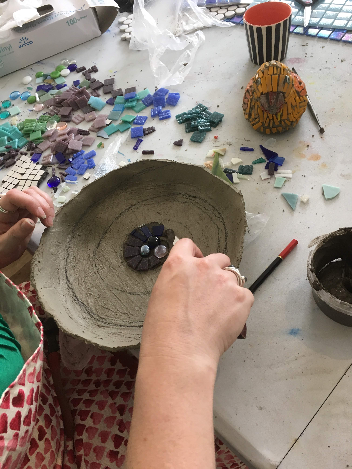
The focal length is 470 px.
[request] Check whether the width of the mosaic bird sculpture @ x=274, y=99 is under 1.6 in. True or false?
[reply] False
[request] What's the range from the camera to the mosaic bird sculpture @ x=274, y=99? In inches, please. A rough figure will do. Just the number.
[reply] 27
